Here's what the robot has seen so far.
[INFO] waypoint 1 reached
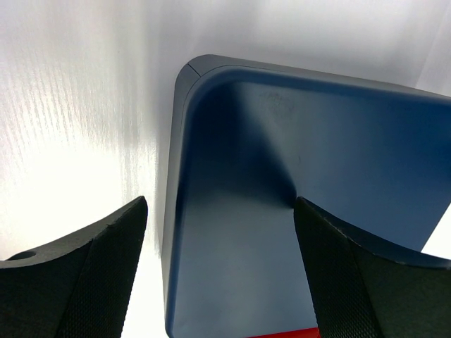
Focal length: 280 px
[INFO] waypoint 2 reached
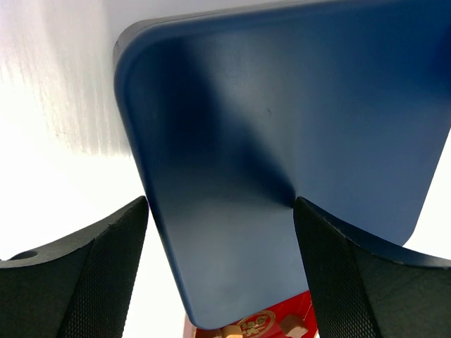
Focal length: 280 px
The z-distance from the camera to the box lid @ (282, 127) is 5 inches.
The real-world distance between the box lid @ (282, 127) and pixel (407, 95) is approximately 3 inches.
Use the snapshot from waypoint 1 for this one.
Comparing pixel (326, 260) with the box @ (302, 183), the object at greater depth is the box @ (302, 183).
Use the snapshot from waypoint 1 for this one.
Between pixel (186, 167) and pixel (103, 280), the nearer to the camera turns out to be pixel (103, 280).
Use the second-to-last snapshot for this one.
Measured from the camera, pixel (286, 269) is 7 inches away.
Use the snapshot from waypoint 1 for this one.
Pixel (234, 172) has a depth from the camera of 5 inches.
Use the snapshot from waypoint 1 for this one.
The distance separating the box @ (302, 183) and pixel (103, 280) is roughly 4 inches.
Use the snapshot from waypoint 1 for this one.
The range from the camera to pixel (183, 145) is 5 inches.
